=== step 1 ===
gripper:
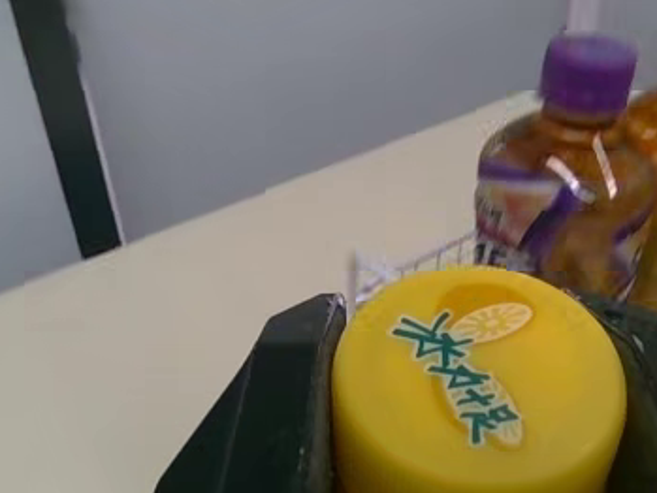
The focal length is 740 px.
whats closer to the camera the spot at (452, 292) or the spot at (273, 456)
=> the spot at (273, 456)
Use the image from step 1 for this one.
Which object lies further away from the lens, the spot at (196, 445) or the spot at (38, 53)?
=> the spot at (38, 53)
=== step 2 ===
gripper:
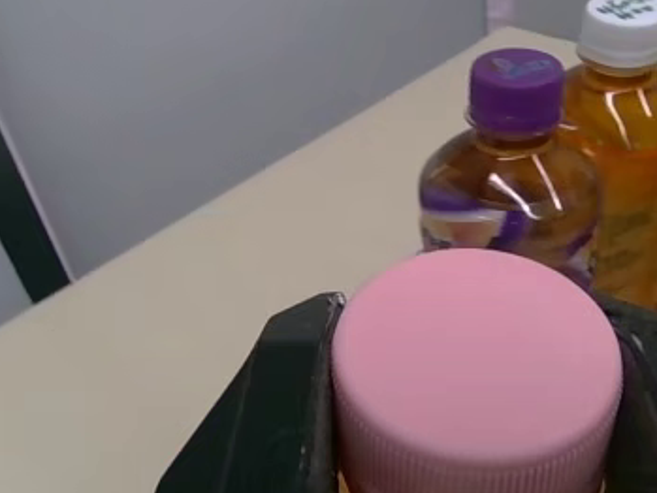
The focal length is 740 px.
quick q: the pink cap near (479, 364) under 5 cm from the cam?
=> no
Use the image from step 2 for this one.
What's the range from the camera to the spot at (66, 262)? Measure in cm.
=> 83.5 cm
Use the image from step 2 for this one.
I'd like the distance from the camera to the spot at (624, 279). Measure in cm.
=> 29.7 cm
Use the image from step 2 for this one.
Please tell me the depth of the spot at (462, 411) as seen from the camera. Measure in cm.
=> 7.2 cm
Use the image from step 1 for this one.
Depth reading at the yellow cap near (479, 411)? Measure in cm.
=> 7.3 cm
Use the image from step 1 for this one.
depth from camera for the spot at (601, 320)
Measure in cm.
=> 8.2 cm
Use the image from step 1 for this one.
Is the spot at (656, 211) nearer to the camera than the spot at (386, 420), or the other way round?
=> the spot at (386, 420)
